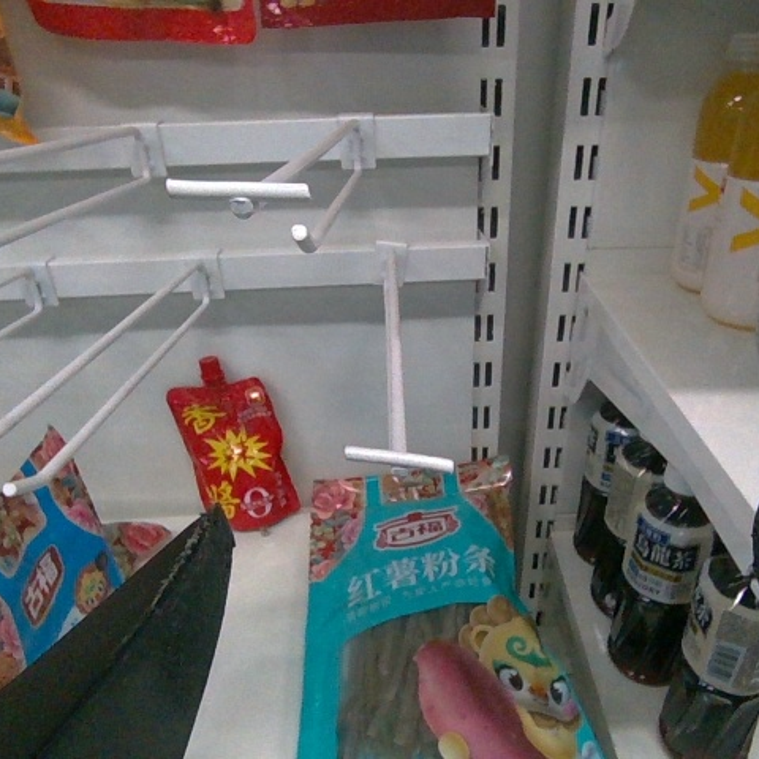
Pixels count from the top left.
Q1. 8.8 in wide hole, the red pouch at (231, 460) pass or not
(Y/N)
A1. Y

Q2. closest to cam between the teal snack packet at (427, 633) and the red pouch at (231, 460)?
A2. teal snack packet

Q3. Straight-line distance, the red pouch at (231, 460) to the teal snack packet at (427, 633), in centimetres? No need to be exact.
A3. 26

